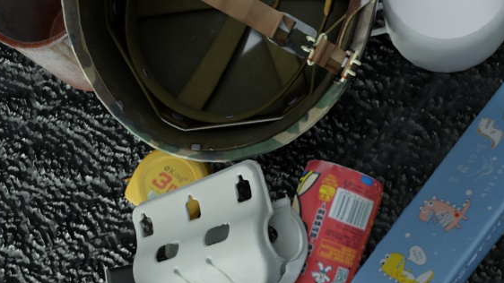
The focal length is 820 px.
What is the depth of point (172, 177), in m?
0.609
